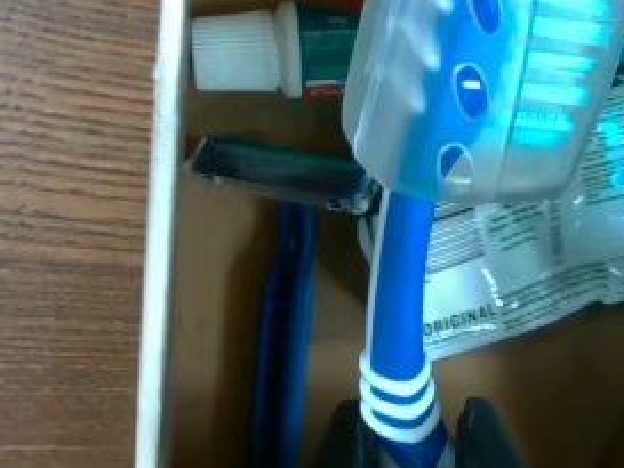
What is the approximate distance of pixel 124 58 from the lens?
0.575 ft

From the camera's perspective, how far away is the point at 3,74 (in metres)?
0.172

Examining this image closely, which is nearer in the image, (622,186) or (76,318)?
(622,186)

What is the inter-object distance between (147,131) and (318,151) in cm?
4.0

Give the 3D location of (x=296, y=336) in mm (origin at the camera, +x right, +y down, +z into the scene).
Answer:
(-3, 25, 191)

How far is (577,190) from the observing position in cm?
16.3

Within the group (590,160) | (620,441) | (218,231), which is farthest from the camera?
(620,441)

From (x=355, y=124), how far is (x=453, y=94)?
1.1 centimetres

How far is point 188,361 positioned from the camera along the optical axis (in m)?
0.191

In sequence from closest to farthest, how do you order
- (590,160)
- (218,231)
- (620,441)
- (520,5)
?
1. (520,5)
2. (590,160)
3. (218,231)
4. (620,441)

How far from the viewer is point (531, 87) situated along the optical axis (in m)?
0.075

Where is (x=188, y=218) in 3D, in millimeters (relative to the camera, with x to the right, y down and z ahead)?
(-29, -4, 183)

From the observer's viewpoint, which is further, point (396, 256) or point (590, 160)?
point (590, 160)

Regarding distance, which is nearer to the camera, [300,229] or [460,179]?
[460,179]

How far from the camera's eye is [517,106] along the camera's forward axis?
0.248 ft

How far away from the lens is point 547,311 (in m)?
0.170

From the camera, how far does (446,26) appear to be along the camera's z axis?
7.1 centimetres

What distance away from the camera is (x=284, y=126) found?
18.2 centimetres

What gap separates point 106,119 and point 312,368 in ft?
0.261

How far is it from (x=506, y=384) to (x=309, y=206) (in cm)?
7.6

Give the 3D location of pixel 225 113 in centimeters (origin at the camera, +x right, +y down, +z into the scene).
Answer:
(-2.0, -2.9, 17.9)
